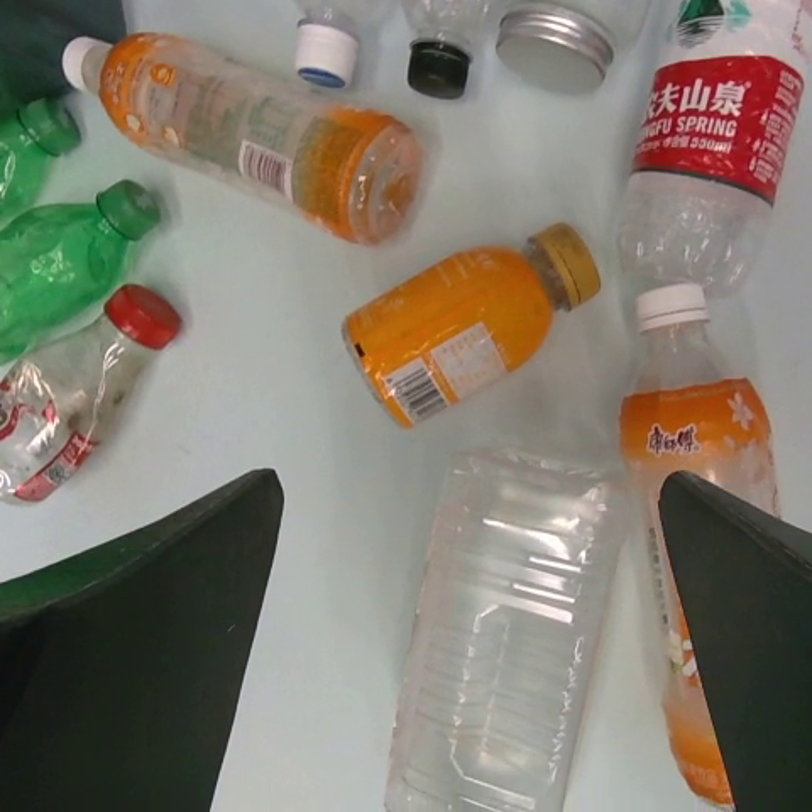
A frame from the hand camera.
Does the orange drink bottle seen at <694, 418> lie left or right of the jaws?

The answer is right.

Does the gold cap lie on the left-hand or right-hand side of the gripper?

That's right.

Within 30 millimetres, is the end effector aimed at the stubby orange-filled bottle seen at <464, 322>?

no

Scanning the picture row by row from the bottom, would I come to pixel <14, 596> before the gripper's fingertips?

Yes.

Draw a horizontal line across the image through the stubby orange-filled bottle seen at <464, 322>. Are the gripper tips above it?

No.

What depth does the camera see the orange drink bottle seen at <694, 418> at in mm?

Roughly 265 millimetres from the viewpoint.

